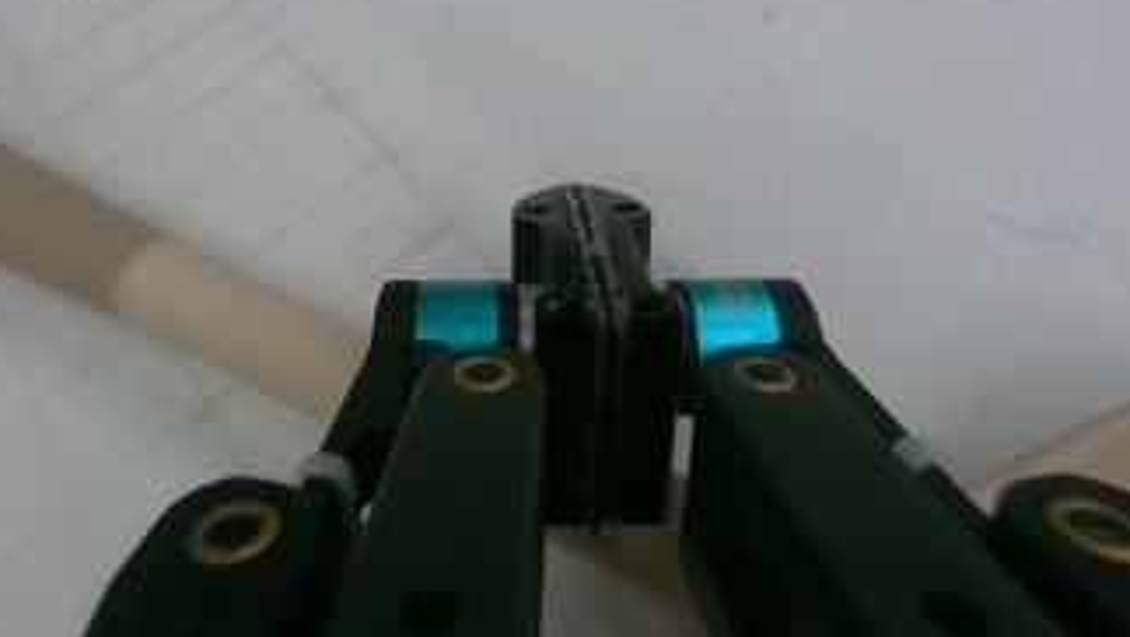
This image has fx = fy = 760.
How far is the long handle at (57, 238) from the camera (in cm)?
12.4
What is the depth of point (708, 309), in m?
0.079
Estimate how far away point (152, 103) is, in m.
0.151
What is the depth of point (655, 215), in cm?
11.9
